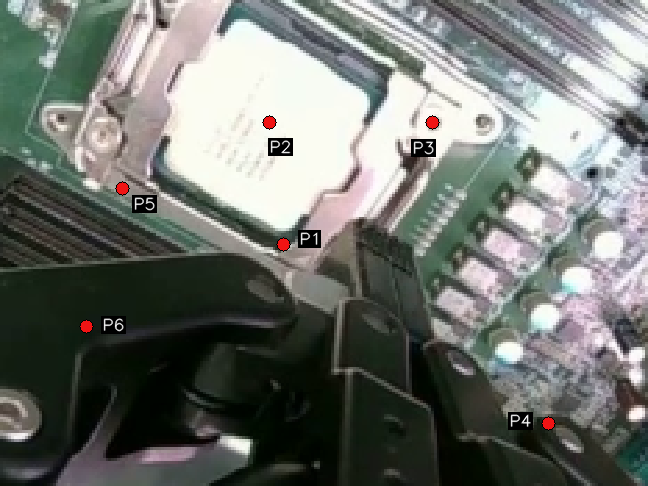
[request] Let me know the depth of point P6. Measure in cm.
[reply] Looking through the camera, point P6 is about 8.8 centimetres away.
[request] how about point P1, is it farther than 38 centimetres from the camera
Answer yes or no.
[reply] no
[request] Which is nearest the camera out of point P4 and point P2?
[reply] Of the two, point P4 and point P2, the one nearest the camera is point P4.
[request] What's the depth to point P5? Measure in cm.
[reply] Relative to the camera, point P5 sits at a depth of 20.9 centimetres.
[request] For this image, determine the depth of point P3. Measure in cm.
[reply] The picture puts point P3 at a depth of 19.4 centimetres.
